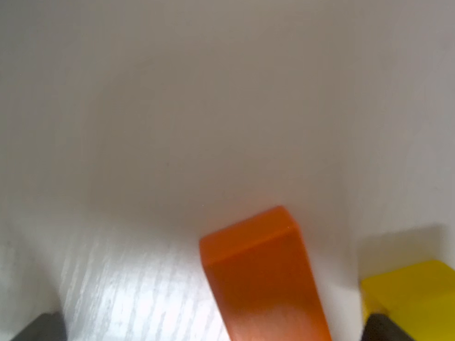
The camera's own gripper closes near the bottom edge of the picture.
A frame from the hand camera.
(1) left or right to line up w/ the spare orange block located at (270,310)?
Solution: Should be right.
